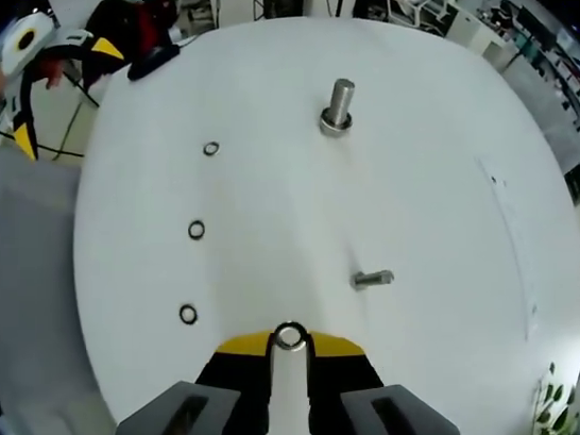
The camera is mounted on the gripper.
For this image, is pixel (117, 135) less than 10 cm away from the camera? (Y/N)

N

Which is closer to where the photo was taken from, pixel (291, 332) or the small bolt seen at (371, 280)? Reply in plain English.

Comparing pixel (291, 332) and the small bolt seen at (371, 280), the smaller distance from the camera belongs to pixel (291, 332).

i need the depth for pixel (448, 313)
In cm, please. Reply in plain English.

The camera is separated from pixel (448, 313) by 17.4 cm.

